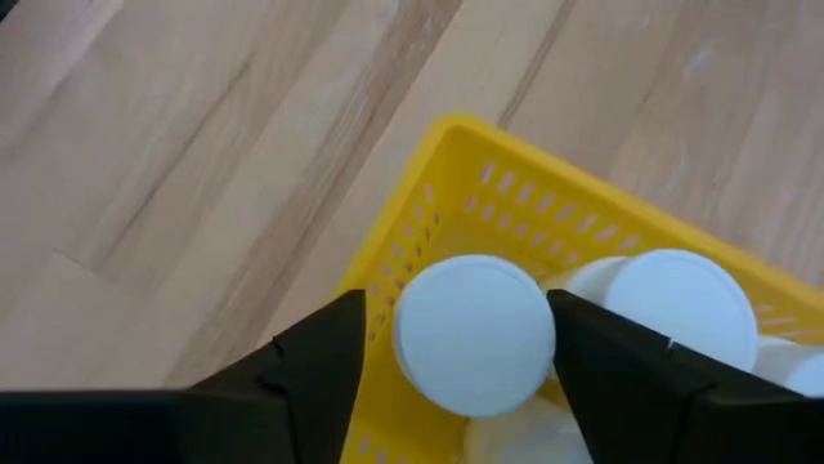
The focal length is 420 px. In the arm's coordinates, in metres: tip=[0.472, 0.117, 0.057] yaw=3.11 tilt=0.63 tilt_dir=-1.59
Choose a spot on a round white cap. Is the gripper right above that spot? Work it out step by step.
Round white cap: at (473, 329)
Spot straight below the gripper: (454, 305)
Offset right in the picture ≈ 0.003 m
Offset up in the picture ≈ -0.007 m
Picture right, in the arm's axes = (cos(yaw), sin(yaw)) = (cos(3.11), sin(3.11)) = (-1.000, 0.032)
Picture up, in the arm's axes = (-sin(yaw), cos(yaw)) = (-0.032, -1.000)
Move = offset right × picture right + offset up × picture up = 0.003 × (-1.000, 0.032) + (-0.007) × (-0.032, -1.000) = (-0.003, 0.007) m
Goal = tip + move = (0.472, 0.117) + (-0.003, 0.007) = (0.469, 0.124) m
Length of the move = √((-0.003)² + 0.007²) = 0.008 m
Lined up (within 0.02 m)? 0.008 < 0.02, so yes
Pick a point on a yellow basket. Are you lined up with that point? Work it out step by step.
Yellow basket: at (491, 199)
Spot straight below the gripper: (454, 305)
Offset right in the picture ≈ 0.017 m
Offset up in the picture ≈ 0.041 m
Picture right, in the arm's axes = (cos(yaw), sin(yaw)) = (cos(3.11), sin(3.11)) = (-1.000, 0.032)
Picture up, in the arm's axes = (-sin(yaw), cos(yaw)) = (-0.032, -1.000)
Move = offset right × picture right + offset up × picture up = 0.017 × (-1.000, 0.032) + 0.041 × (-0.032, -1.000) = (-0.018, -0.040) m
Goal = tip + move = (0.472, 0.117) + (-0.018, -0.040) = (0.454, 0.077) m
Length of the move = √((-0.018)² + (-0.040)²) = 0.044 m
Lined up (within 0.02 m)? 0.044 ≥ 0.02, so no
